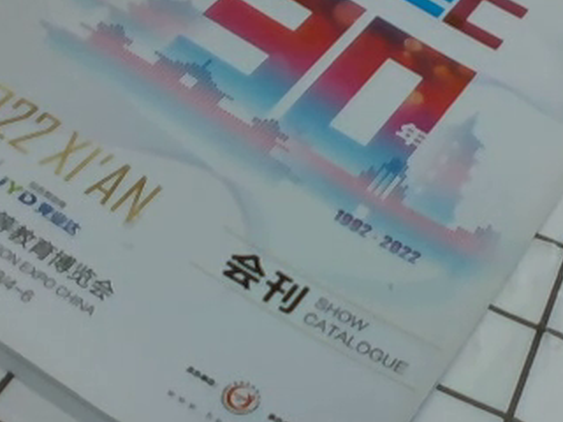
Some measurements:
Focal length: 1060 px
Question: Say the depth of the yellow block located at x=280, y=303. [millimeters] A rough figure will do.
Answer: Not visible

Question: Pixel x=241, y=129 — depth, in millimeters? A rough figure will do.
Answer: Approx. 396 millimeters

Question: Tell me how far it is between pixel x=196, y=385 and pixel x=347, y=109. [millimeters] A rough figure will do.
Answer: Approx. 137 millimeters

